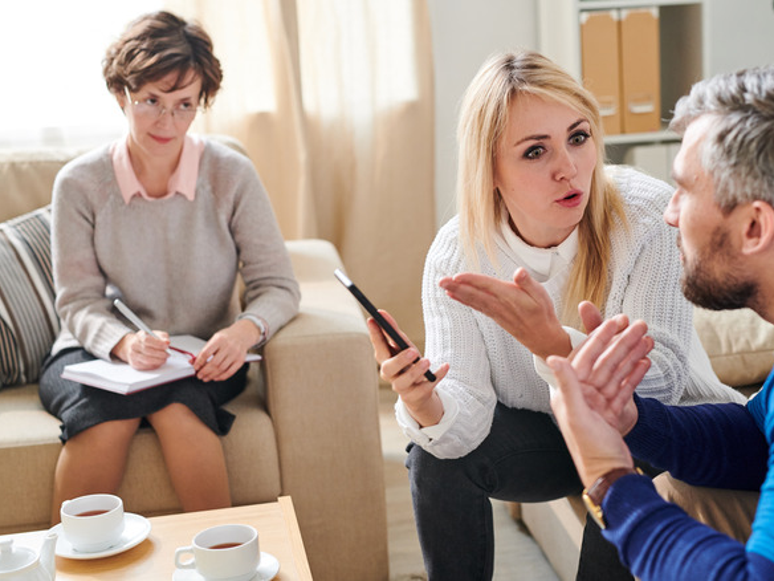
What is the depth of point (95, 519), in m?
1.373
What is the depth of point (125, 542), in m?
1.416
